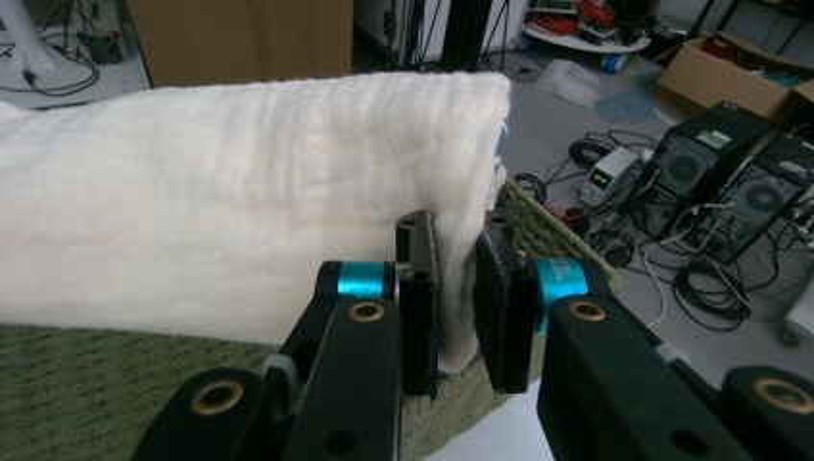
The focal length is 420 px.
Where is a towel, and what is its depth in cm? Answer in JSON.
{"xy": [187, 194], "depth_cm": 13.6}
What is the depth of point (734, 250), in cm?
132.0
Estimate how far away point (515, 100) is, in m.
2.052
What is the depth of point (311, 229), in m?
0.134
